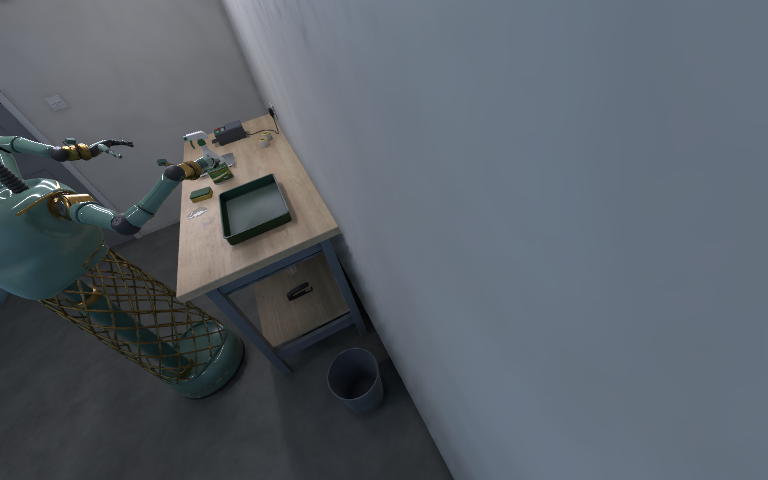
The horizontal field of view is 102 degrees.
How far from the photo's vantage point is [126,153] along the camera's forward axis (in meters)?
2.570

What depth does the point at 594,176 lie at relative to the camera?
128mm

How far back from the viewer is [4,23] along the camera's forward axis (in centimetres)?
192.3

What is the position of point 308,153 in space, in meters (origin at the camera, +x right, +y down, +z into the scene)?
(-0.271, -0.310, 1.121)

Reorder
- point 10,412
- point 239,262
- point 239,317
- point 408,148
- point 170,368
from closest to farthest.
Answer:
1. point 408,148
2. point 239,262
3. point 239,317
4. point 170,368
5. point 10,412

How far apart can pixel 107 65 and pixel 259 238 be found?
2.154 m

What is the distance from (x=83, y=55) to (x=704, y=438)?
327.1 cm

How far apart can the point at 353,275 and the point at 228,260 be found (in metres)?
0.642

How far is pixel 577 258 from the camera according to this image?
0.512 ft

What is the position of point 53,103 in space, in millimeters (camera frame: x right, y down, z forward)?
(-2334, -964, 2207)

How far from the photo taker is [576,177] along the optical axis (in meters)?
0.137

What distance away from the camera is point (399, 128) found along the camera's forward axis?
0.948 feet

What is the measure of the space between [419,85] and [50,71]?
3148mm

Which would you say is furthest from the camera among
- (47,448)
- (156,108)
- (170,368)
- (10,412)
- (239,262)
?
(156,108)

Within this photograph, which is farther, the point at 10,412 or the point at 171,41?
the point at 171,41

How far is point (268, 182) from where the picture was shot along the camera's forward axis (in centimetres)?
152.0

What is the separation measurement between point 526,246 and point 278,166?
64.84 inches

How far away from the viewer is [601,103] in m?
0.114

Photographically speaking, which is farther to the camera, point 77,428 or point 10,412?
point 10,412

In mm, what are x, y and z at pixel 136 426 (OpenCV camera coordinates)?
(-1340, 1009, 1692)

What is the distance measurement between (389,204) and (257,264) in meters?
0.880

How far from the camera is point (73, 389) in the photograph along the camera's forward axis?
1924 mm
